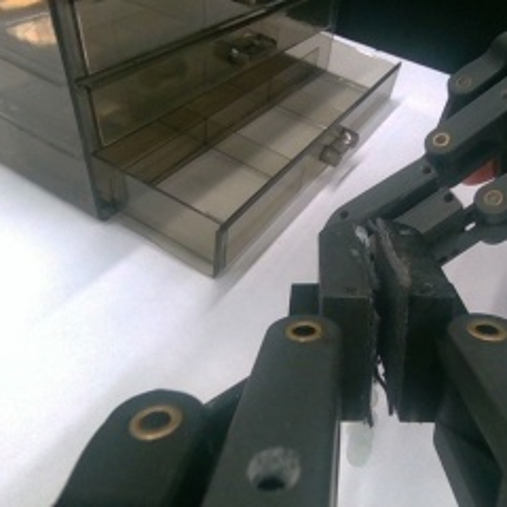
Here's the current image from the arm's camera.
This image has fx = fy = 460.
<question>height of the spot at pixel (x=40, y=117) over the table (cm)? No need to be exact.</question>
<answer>around 5 centimeters</answer>
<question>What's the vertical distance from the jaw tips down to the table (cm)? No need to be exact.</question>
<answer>around 8 centimeters</answer>
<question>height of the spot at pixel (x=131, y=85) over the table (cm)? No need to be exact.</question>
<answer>around 6 centimeters</answer>
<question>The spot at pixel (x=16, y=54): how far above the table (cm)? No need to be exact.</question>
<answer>around 7 centimeters</answer>
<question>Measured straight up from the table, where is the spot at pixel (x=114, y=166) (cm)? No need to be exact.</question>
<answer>around 3 centimeters</answer>
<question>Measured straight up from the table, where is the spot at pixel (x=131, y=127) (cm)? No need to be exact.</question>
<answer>around 4 centimeters</answer>
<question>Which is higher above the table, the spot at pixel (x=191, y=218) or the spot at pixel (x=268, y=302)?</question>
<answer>the spot at pixel (x=191, y=218)</answer>
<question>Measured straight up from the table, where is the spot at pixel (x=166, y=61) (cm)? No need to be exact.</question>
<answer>around 6 centimeters</answer>
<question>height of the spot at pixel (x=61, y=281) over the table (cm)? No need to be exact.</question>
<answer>around 0 centimeters</answer>
